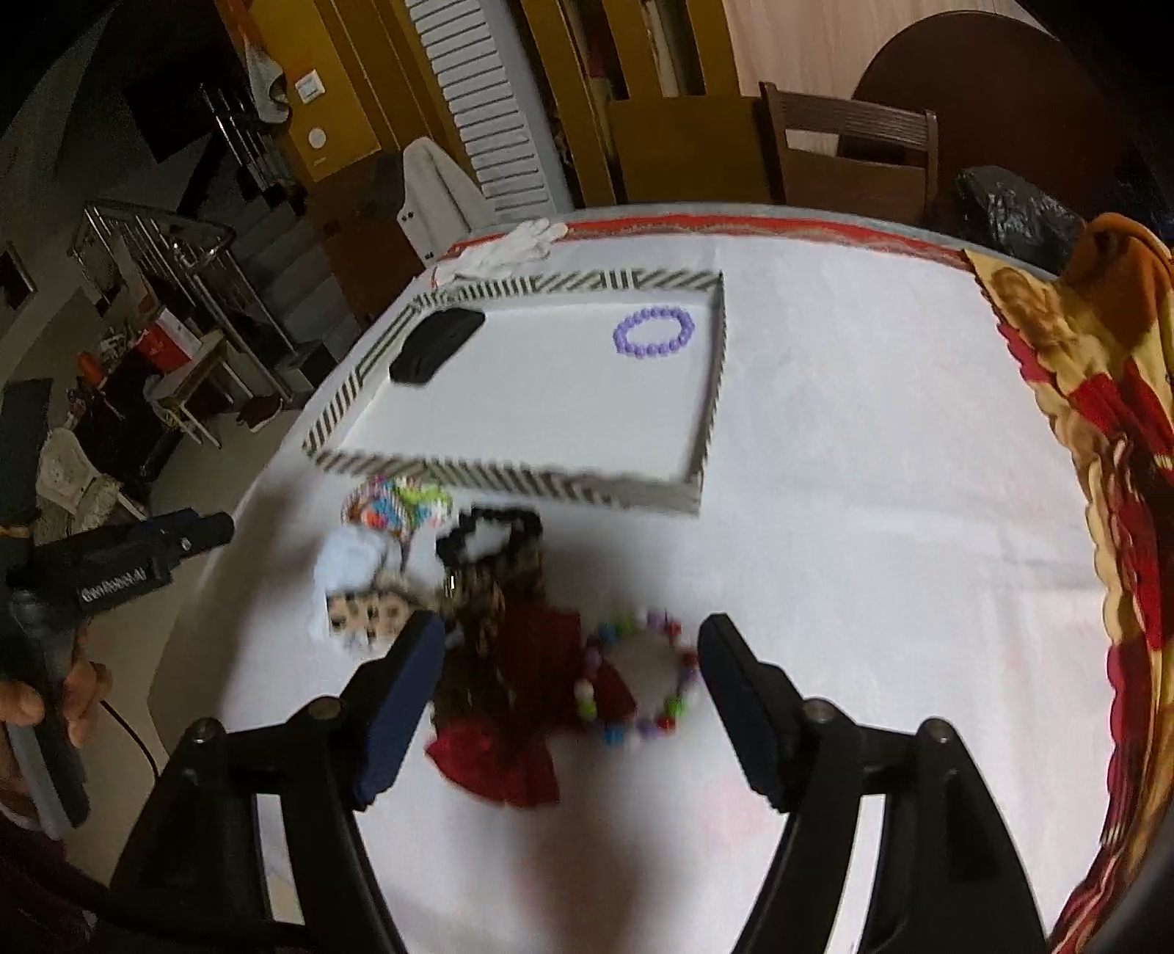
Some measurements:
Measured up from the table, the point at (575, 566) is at 0.0 cm.
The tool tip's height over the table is 10.5 cm.
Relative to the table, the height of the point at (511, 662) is 1.6 cm.
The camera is 22.9 cm above the table.
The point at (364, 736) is 16.1 cm above the table.
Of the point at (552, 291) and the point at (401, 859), the point at (552, 291) is higher.
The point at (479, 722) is 2.2 cm above the table.
